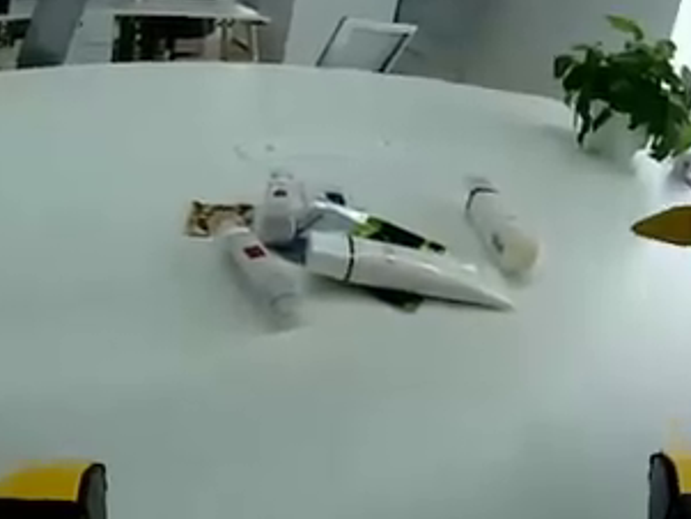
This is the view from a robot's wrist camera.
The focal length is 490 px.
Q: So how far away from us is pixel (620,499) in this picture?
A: 25.2 cm
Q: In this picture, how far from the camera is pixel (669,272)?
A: 55.6 cm
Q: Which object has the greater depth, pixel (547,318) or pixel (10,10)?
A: pixel (10,10)
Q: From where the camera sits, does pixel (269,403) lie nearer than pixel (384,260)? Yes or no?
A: yes
